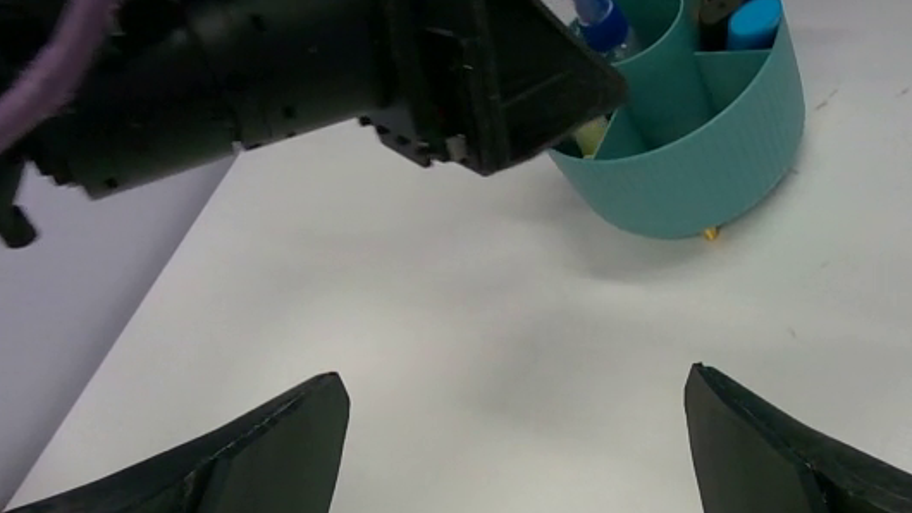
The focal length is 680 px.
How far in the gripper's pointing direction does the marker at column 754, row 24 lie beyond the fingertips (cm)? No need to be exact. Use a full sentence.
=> The along-axis distance from the fingertips to the marker at column 754, row 24 works out to 22 cm.
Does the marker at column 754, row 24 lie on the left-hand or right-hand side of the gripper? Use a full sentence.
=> From the hand's current position, the marker at column 754, row 24 is to the right.
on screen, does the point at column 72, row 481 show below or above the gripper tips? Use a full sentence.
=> In the picture, the point at column 72, row 481 is below the gripper tips.
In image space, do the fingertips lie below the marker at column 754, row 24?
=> Yep.
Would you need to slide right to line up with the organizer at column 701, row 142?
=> Yep
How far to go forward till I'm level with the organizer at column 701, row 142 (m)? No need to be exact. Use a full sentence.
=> The gripper's remaining advance to be level with the organizer at column 701, row 142 is 0.19 m.
